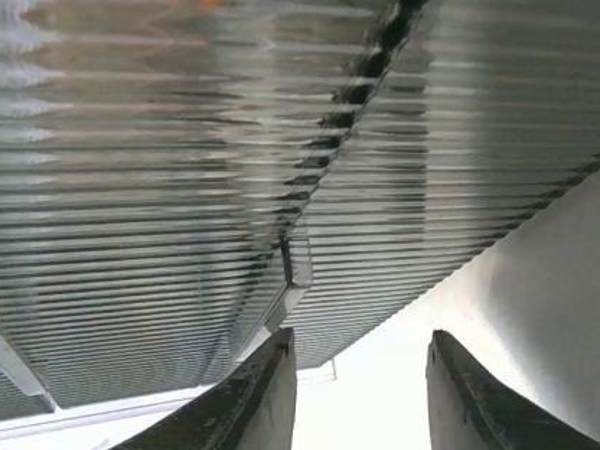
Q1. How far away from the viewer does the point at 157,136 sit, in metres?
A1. 0.08 metres

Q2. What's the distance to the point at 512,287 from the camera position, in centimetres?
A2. 14 centimetres

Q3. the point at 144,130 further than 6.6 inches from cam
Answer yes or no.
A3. no

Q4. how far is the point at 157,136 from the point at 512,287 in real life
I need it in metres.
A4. 0.09 metres

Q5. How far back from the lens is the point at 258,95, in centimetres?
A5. 7 centimetres

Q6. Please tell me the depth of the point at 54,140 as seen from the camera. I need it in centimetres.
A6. 8 centimetres

